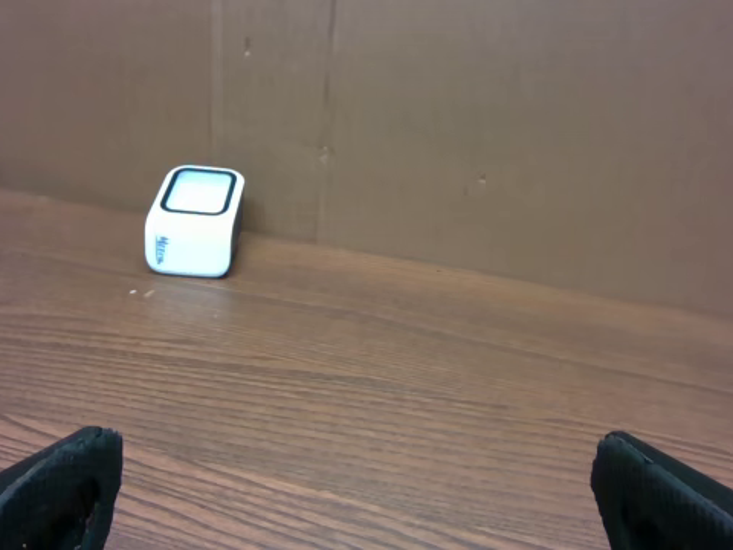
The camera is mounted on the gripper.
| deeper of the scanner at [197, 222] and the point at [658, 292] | point at [658, 292] |
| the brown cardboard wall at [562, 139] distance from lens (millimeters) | 555 |
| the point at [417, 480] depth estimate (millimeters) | 322 |
